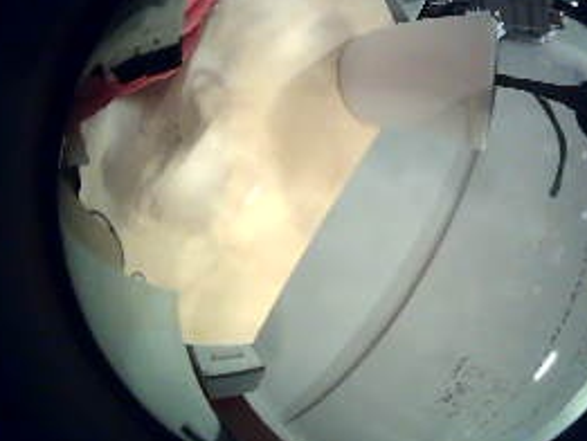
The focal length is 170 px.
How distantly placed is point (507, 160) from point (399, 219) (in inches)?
21.92

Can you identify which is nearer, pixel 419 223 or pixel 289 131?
pixel 289 131

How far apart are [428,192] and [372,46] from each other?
0.621 m

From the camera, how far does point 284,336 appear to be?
917 millimetres

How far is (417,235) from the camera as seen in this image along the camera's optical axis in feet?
1.756

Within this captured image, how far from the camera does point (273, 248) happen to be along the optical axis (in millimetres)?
298

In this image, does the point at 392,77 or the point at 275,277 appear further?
the point at 275,277

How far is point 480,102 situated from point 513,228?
64.0cm

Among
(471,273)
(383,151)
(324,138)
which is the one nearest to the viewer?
(324,138)

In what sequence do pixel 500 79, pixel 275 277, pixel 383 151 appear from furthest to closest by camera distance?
pixel 383 151 → pixel 275 277 → pixel 500 79

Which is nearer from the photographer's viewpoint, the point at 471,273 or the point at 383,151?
the point at 471,273

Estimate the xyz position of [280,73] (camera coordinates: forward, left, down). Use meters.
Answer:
(0.168, 0.033, -0.175)

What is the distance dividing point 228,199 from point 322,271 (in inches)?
27.02

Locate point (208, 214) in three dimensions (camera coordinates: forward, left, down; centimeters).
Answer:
(22.1, 11.1, -0.4)

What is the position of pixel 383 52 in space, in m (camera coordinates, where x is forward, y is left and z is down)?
(0.112, -0.082, -0.188)

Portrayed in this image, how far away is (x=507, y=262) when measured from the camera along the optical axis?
262mm

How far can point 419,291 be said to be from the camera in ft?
1.608

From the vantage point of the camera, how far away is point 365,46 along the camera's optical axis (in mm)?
128

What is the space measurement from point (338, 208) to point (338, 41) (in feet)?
2.365

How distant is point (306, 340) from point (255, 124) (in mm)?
958

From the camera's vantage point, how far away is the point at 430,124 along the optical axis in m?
0.128

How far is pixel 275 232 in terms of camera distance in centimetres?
28.5

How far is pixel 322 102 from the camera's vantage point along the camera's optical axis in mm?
210
